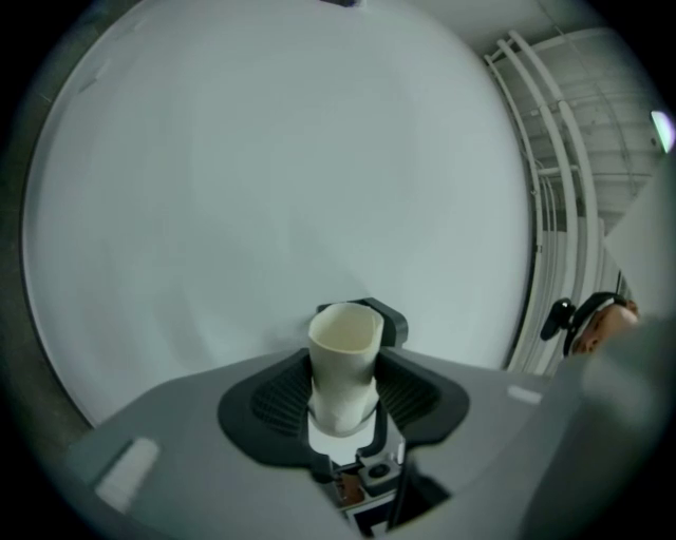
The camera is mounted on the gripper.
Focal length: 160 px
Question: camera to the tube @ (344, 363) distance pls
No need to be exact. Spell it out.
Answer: seven centimetres

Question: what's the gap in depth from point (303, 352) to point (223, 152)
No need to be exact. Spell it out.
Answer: seven centimetres

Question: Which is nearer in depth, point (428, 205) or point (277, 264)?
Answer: point (277, 264)

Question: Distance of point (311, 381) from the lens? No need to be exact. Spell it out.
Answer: nine centimetres

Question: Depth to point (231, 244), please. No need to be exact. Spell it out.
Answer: nineteen centimetres

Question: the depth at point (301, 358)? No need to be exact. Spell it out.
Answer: eight centimetres

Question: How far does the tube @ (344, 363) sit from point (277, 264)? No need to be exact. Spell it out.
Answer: seventeen centimetres

